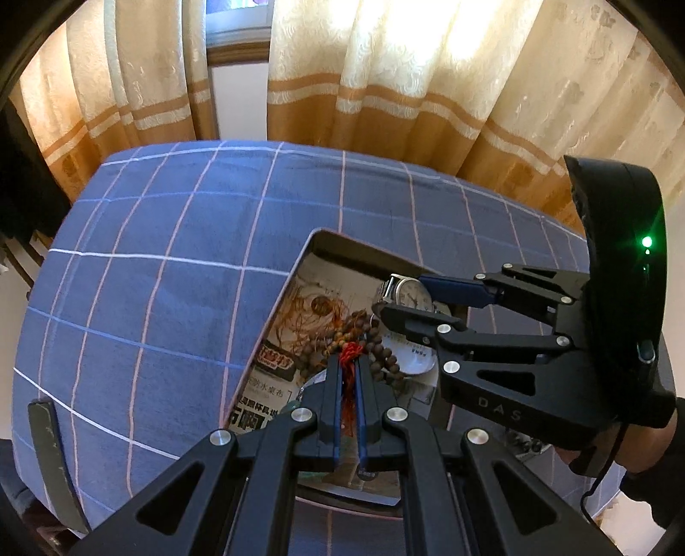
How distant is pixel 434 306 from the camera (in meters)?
0.184

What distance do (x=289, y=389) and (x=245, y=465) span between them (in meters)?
0.139

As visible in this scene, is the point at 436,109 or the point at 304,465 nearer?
the point at 304,465

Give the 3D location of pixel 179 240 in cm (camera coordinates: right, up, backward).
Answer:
(-17.5, 5.7, -23.5)

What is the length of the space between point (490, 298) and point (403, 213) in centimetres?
18.4

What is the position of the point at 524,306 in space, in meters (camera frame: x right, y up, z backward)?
(0.112, -0.007, -0.138)

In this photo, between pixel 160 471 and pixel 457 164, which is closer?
pixel 160 471

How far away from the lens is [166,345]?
191 mm

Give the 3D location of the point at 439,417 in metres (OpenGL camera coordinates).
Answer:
(0.077, -0.101, -0.190)

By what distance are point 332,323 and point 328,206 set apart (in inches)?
5.61

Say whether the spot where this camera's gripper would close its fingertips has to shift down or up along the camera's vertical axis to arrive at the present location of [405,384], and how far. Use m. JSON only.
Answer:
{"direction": "down", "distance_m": 0.043}

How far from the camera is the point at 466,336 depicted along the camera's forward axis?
0.115 m

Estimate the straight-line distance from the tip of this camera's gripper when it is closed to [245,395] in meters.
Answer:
0.099

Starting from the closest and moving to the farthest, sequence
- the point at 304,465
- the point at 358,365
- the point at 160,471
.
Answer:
the point at 304,465
the point at 358,365
the point at 160,471

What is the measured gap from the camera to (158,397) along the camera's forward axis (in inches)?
6.69

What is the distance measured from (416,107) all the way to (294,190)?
44.7cm

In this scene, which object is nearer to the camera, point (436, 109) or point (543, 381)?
point (543, 381)

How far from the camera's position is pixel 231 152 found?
0.979 feet

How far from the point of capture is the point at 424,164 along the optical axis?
71.2 centimetres

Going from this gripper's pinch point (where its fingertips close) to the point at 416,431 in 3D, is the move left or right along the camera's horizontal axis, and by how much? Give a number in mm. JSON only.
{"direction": "right", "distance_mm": 21}

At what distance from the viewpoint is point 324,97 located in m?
0.540

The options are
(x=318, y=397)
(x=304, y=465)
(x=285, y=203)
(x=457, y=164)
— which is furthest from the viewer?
(x=457, y=164)

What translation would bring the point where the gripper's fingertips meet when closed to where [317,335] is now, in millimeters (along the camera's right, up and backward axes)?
(-22, 3, -74)

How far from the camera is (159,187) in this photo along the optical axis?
0.855 ft

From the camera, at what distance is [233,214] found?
0.849 feet

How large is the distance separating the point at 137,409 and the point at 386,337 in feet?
0.774

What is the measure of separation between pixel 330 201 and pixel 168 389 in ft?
0.836
